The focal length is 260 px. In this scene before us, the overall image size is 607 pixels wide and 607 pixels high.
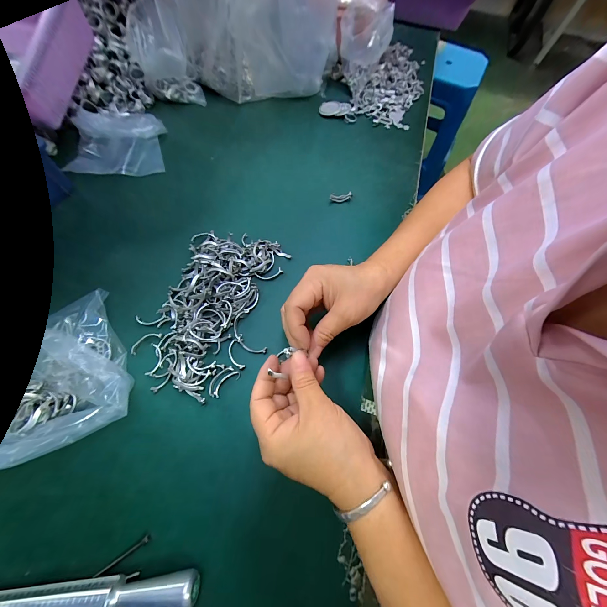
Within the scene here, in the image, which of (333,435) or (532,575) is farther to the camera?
(333,435)

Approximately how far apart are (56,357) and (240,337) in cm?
18.0

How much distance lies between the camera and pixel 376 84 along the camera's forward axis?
454mm

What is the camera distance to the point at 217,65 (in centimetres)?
47.3

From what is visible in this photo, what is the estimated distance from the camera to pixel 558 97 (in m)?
0.15

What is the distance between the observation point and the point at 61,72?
366 mm

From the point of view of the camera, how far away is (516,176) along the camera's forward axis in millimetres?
177

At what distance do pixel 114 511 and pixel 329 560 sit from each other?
196mm

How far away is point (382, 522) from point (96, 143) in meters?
0.59

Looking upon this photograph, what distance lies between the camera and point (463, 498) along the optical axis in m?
0.13

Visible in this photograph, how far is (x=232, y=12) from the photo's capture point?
38.9cm

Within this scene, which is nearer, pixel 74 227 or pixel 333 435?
pixel 333 435

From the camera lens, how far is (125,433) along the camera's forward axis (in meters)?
0.26

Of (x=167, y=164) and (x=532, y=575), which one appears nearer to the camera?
(x=532, y=575)

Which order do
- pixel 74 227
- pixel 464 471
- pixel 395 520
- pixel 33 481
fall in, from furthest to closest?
1. pixel 74 227
2. pixel 33 481
3. pixel 395 520
4. pixel 464 471

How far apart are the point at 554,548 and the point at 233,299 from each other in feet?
0.97

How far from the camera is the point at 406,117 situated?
1.473 feet

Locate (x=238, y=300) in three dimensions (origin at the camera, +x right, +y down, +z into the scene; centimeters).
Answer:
(-7.9, -0.4, 31.3)

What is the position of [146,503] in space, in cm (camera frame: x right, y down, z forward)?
(-14.2, 18.1, 23.4)

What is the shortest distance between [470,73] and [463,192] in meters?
0.92

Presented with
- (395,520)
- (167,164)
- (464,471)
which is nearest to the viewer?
(464,471)

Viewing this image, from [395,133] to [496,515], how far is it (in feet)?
1.67

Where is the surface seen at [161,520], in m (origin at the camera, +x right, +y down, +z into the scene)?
(-0.126, 0.193, 0.229)
